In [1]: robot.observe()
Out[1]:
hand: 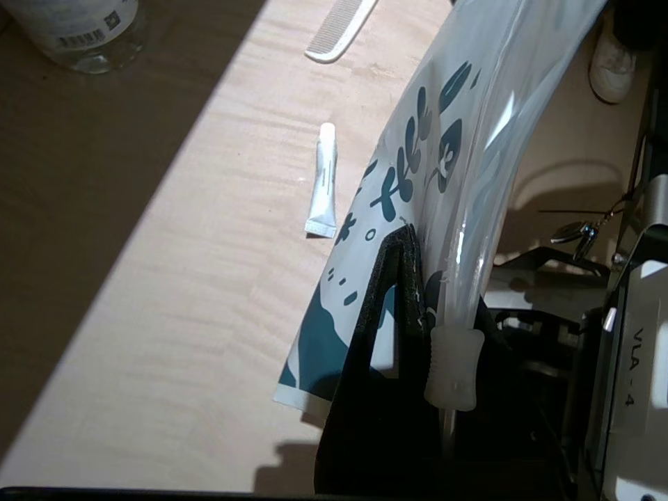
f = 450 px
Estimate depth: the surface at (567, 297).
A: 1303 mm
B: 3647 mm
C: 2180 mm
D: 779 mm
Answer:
D
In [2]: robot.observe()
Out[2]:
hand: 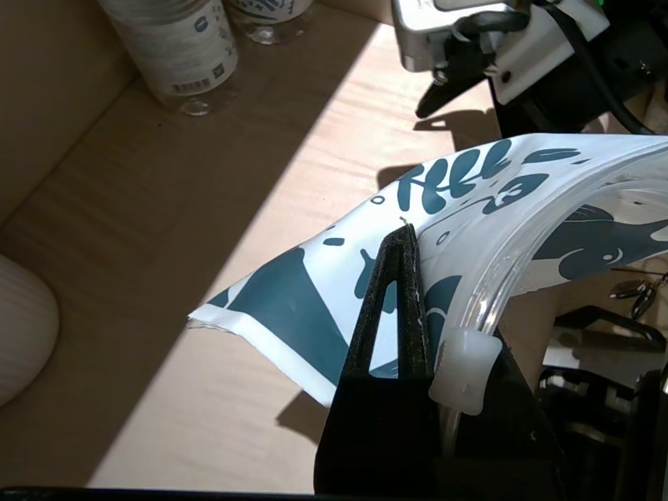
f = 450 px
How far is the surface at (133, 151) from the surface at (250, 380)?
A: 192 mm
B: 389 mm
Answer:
A
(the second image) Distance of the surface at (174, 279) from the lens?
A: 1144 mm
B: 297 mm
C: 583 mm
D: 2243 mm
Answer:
B
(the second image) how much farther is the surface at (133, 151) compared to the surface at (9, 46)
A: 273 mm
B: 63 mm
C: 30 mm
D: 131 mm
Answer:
B
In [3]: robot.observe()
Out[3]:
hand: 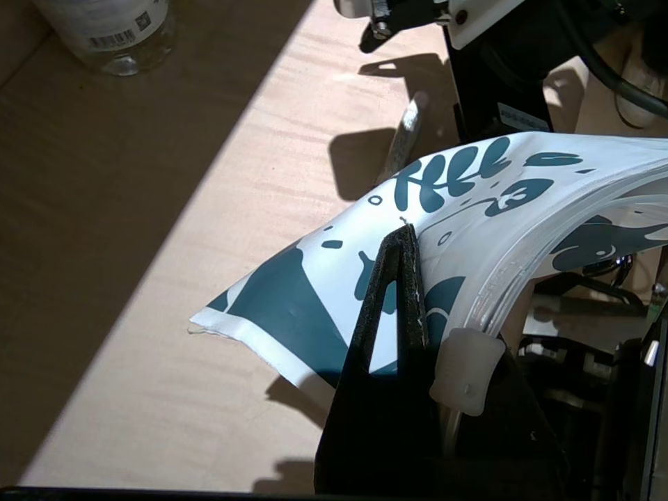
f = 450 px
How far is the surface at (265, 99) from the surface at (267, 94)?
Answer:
4 mm
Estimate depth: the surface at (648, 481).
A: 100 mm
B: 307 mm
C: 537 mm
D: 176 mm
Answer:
B
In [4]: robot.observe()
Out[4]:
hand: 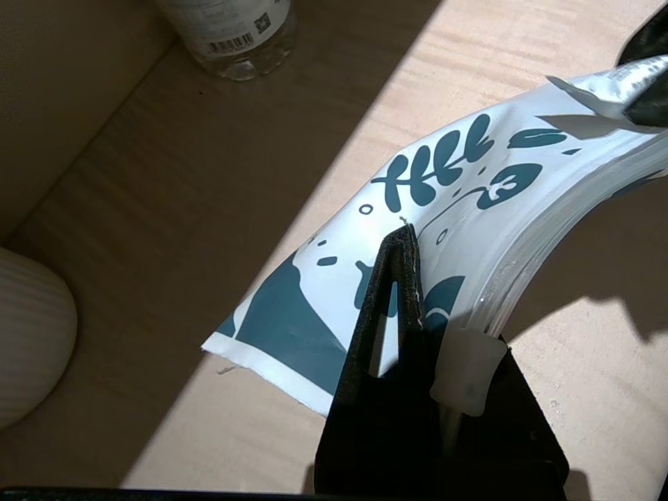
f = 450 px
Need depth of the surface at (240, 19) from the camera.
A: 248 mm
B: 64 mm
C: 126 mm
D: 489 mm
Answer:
A
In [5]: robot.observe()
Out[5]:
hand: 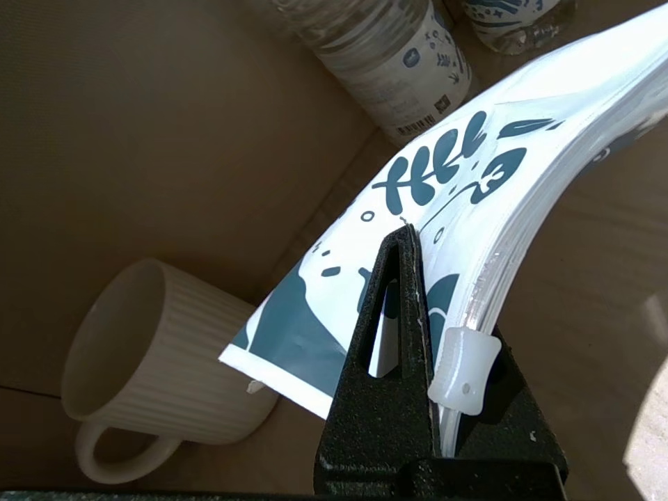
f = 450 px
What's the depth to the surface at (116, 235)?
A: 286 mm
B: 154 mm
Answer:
A
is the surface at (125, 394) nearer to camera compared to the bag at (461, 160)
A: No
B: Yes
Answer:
A
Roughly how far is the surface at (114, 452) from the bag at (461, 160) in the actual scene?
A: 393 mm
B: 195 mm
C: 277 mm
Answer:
C
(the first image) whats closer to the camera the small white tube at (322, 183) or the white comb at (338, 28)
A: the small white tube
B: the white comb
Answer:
A
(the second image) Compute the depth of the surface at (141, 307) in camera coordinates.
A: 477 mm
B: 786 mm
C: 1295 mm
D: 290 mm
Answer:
D
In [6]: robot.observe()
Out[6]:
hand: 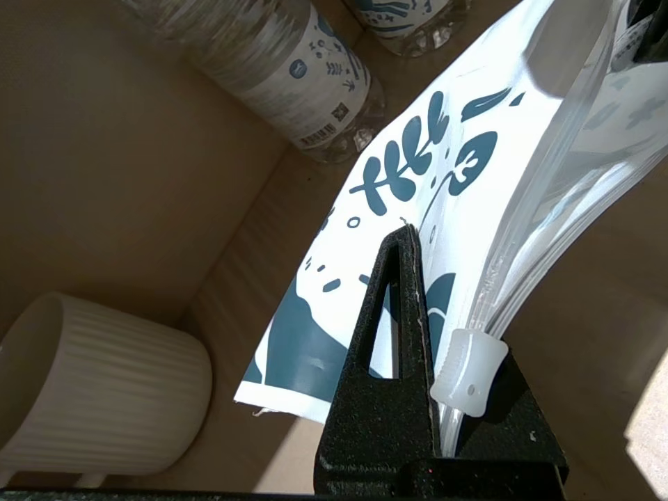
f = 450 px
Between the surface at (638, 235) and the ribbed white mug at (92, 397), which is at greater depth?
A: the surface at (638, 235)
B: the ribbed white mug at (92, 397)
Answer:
B
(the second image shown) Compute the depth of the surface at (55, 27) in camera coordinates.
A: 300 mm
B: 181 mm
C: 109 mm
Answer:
A
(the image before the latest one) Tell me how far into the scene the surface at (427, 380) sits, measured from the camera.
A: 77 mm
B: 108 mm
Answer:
A
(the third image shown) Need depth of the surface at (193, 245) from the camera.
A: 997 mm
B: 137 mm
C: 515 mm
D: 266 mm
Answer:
D
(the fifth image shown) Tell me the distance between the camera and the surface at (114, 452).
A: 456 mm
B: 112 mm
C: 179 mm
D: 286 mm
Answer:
D
